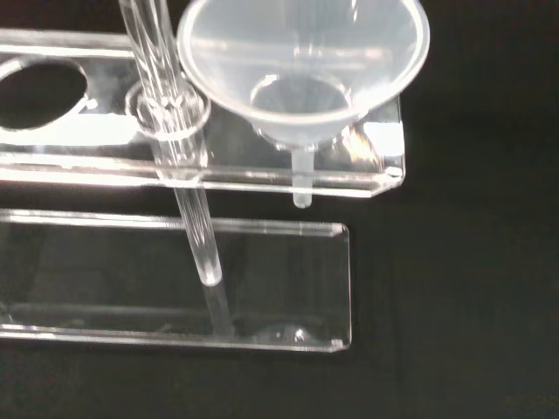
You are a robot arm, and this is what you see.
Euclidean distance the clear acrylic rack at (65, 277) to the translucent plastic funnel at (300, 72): 25.1 centimeters
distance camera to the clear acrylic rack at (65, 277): 38.4 centimeters
